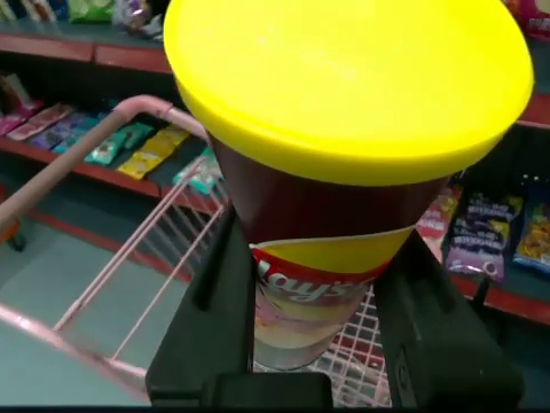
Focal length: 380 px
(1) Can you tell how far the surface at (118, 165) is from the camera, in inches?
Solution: Approximately 46.0 inches.
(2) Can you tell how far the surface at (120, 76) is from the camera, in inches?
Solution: Approximately 48.7 inches.
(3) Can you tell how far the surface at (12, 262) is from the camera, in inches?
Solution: Approximately 64.5 inches.
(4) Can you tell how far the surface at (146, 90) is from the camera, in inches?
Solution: Approximately 48.5 inches.
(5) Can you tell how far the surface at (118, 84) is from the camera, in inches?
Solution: Approximately 50.2 inches.
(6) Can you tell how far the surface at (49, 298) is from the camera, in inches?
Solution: Approximately 58.4 inches.
